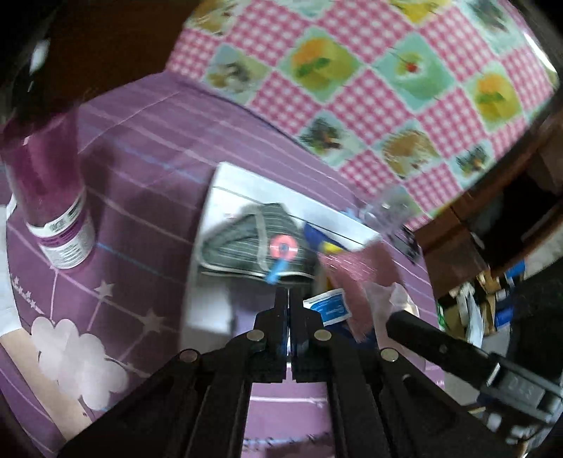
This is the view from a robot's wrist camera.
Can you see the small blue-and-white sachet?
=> yep
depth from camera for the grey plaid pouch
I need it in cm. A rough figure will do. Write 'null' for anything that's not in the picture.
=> 18
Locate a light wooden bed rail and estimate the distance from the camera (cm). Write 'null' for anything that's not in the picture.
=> null
